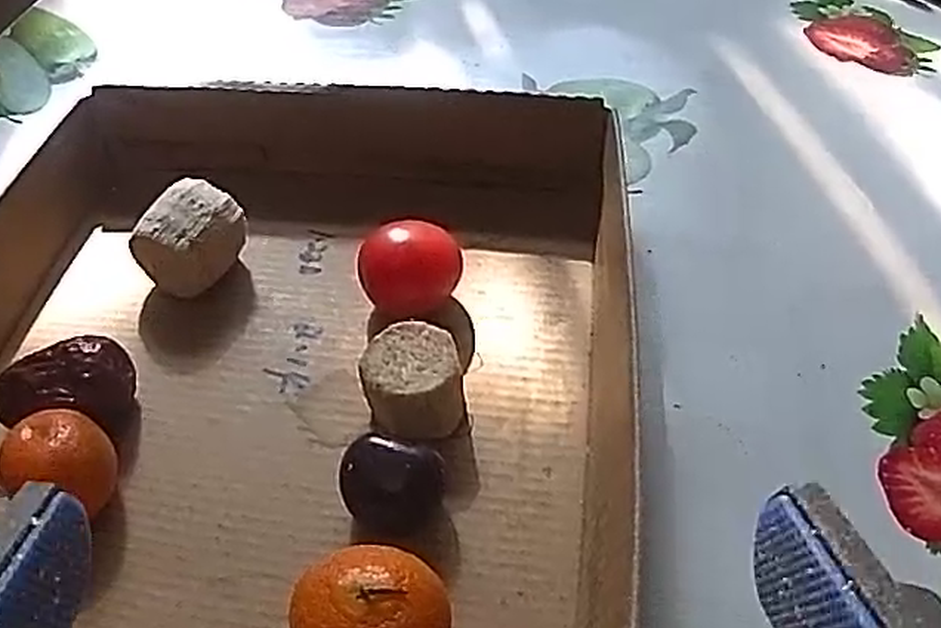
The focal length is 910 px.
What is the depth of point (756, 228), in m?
0.313
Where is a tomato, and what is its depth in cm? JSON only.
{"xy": [410, 265], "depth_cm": 27.2}
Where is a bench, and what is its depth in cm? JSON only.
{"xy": [784, 277], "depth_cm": 29.3}
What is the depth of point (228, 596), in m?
0.216
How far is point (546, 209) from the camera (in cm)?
32.4
